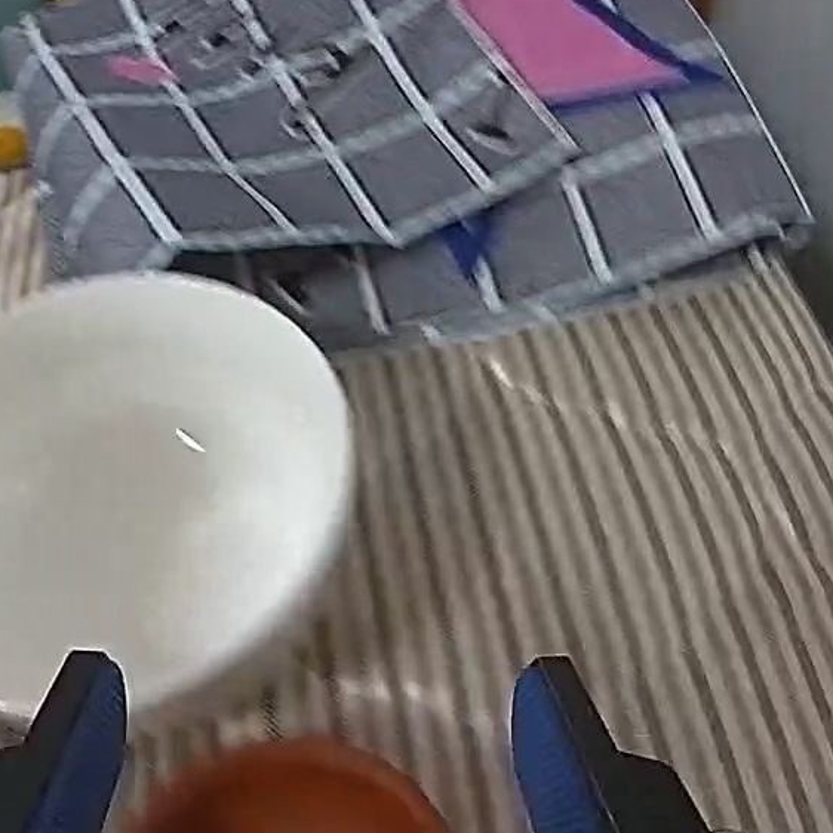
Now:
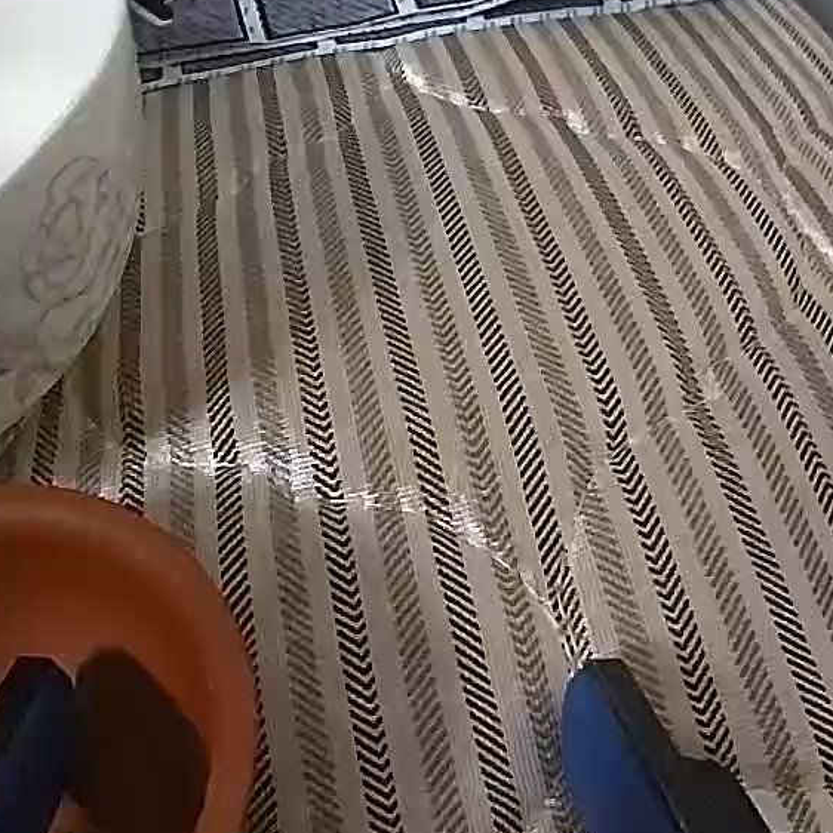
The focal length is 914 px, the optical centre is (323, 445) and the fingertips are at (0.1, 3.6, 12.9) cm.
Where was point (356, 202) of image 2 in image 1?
[464, 487]
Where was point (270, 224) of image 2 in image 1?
[406, 505]
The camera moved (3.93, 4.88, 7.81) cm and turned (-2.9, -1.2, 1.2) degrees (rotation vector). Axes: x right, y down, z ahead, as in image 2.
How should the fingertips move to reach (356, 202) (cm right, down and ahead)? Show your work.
In image 1: (464, 487)
Lens distortion: small
Corrected for the turn = (464, 487) rotated by (2.9, 1.2, -1.2) degrees = (484, 438)
Parallax in y = 438 − 202 = 236 px
Pixels from centre = 438 − 445 = -7 px
Depth = (focal length × move down − pixels from centre × move ahead) ÷ parallax = (914 × 4.88 − (-7) × 7.81) ÷ 236 = (4460.32 − (-54.67)) ÷ 236 = 4514.99 ÷ 236 = 19.1 cm
Right of the camera = (x − centre x) × depth ÷ focal length = (356 − 323) × 19.1 ÷ 914 = 0.7 cm
Down from the camera = (y − centre y) × depth ÷ focal length = (202 − 445) × 19.1 ÷ 914 = -5.1 cm
Offset = (right, down, depth) − fingertips = (0.7, -5.1, 19.1) − (0.1, 3.6, 12.9) = (0.6, -8.7, 6.2) cm
Would closing now pinch that exact spot? no
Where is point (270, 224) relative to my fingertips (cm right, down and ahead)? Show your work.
In image 1: (406, 505)
Lens distortion: small
Corrected for the turn = (406, 505) rotated by (2.9, 1.2, -1.2) degrees = (426, 457)
Parallax in y = 457 − 224 = 233 px
Pixels from centre = 457 − 445 = 12 px
Depth = (focal length × move down − pixels from centre × move ahead) ÷ parallax = (914 × 4.88 − 12 × 7.81) ÷ 233 = (4460.32 − 93.72) ÷ 233 = 4366.6 ÷ 233 = 18.7 cm
Right of the camera = (x − centre x) × depth ÷ focal length = (270 − 323) × 18.7 ÷ 914 = -1.1 cm
Down from the camera = (y − centre y) × depth ÷ focal length = (224 − 445) × 18.7 ÷ 914 = -4.5 cm
Offset = (right, down, depth) − fingertips = (-1.1, -4.5, 18.7) − (0.1, 3.6, 12.9) = (-1.2, -8.1, 5.8) cm
Would closing now pinch that exact spot? no
